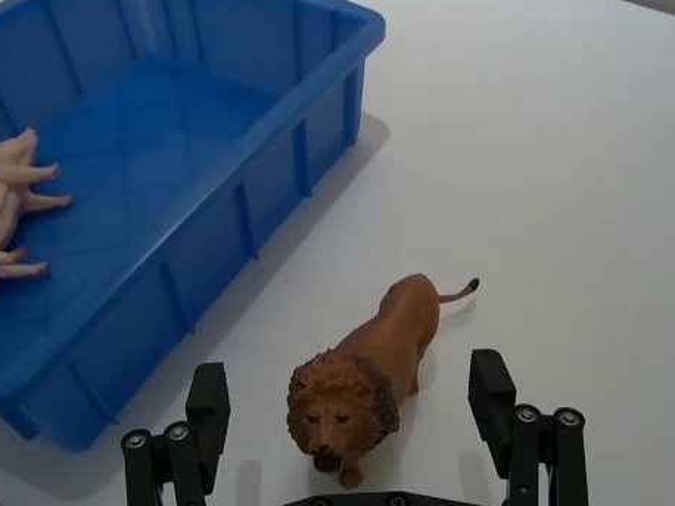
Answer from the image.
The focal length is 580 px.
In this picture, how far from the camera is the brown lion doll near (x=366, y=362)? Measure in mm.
Its depth is about 174 millimeters.
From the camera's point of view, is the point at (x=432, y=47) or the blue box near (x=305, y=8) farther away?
The point at (x=432, y=47) is more distant.
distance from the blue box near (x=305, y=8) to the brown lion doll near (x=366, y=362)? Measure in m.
Roughly 0.201 meters.
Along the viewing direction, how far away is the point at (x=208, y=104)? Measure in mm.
Roughly 345 millimeters from the viewpoint.
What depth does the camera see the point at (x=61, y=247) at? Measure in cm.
The camera is 27.7 centimeters from the point at (x=61, y=247).
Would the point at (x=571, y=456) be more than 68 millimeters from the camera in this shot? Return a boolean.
True
